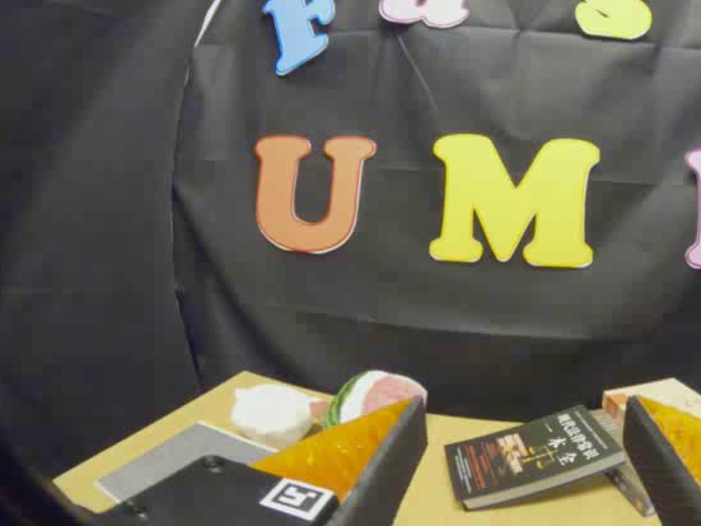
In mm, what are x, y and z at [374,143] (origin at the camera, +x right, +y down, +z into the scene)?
(42, -301, 892)

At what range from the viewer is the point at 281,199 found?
100.6 cm

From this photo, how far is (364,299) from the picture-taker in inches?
36.97

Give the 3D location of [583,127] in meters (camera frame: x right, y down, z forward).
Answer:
(0.460, -0.322, 0.698)

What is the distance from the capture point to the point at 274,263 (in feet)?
3.40

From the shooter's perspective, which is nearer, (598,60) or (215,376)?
(598,60)

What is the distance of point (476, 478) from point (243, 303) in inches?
29.96

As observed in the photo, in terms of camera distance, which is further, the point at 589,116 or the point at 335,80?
the point at 335,80

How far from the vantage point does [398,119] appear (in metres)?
0.86

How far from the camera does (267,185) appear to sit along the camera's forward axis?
102.0cm

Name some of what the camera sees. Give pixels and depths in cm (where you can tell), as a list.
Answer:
- dark book [531,454]: 51.3 cm
- grey notebook [157,470]

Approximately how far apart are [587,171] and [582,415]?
55.0 centimetres

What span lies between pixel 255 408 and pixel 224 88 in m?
0.91

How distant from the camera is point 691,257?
0.62m

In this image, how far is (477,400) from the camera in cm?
85.6

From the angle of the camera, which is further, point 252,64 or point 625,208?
point 252,64

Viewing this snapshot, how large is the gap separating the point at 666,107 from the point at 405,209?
24.87 inches

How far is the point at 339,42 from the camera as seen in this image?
0.91 meters
